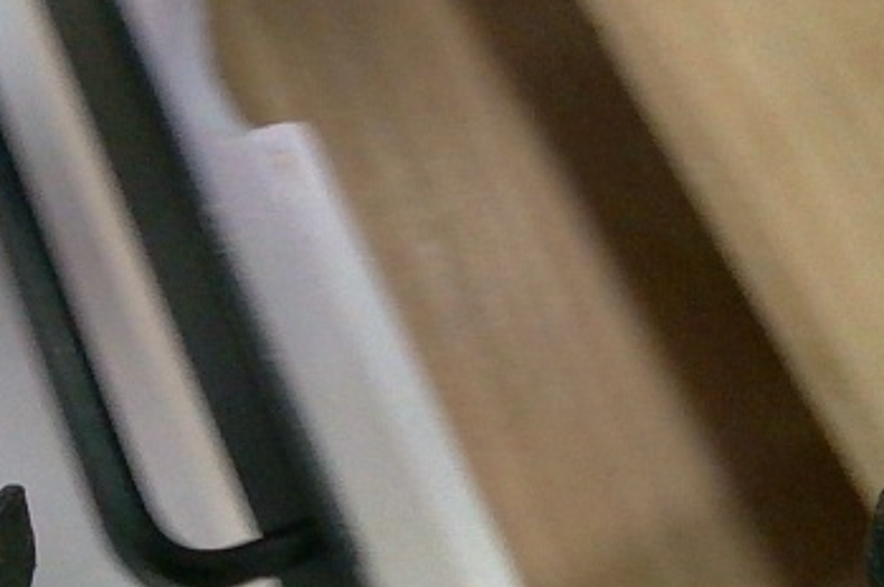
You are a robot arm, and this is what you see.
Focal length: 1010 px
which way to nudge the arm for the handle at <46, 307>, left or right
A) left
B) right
A
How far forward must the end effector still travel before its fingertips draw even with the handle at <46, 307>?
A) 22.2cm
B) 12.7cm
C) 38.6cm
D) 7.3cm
D
